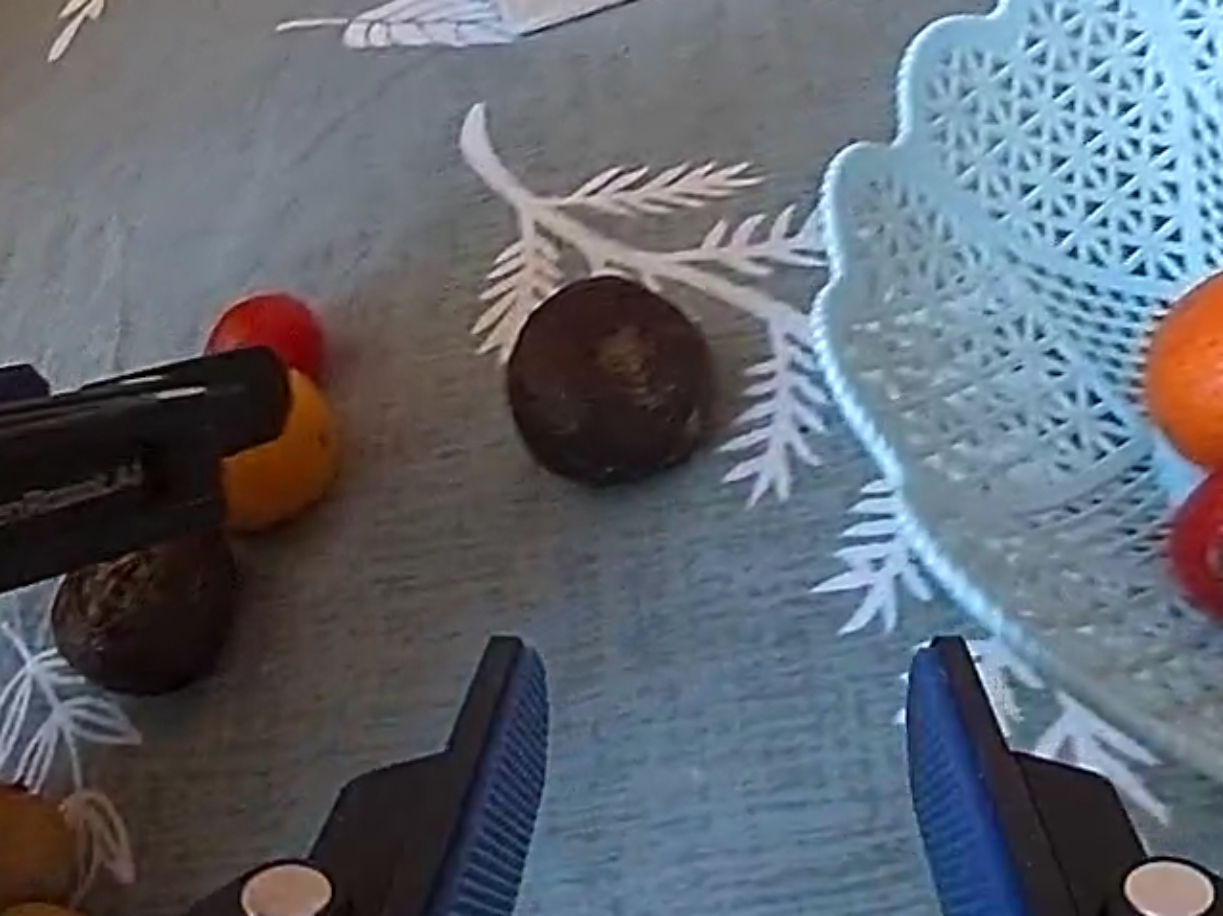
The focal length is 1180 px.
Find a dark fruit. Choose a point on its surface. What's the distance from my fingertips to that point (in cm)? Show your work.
Where the fingertips would meet: pixel (723, 706), depth ≈ 12.9 cm
Dark fruit: pixel (606, 380), depth ≈ 22.2 cm
Forward = object depth - fingertip depth = 22.2 - 12.9 = 9.3 cm
Right of the fingertips ≈ -2.1 cm
Down from the fingertips ≈ -3.7 cm
Straight-line distance = sqrt(forward^2 + right^2 + down^2) = sqrt(9.3^2 + (-2.1)^2 + (-3.7)^2) = 10.2 cm
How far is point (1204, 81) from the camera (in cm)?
24.6
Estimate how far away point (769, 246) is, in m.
0.27
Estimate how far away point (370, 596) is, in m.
0.22
